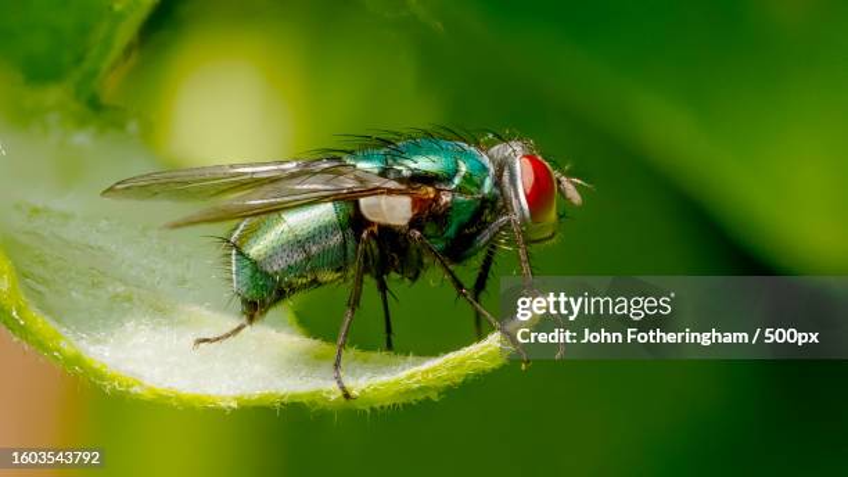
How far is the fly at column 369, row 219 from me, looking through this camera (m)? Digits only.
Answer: 0.04
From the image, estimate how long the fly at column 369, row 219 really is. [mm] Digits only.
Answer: 11
